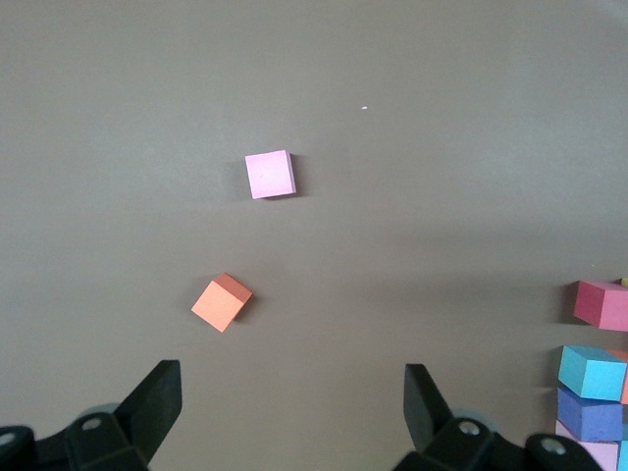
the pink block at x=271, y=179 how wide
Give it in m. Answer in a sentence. For the pink block at x=271, y=179, the width is 0.063 m.
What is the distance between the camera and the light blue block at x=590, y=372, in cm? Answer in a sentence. The camera sees the light blue block at x=590, y=372 at a depth of 57.0 cm.
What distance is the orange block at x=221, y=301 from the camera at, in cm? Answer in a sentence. The range from the camera to the orange block at x=221, y=301 is 57.8 cm.
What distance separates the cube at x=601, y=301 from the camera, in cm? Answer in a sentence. The camera sees the cube at x=601, y=301 at a depth of 55.2 cm.
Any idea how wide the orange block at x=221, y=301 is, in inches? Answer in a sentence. Edge to edge, the orange block at x=221, y=301 spans 2.3 in.
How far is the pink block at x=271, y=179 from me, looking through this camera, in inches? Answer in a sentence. From the viewpoint of this photo, the pink block at x=271, y=179 is 21.8 in away.
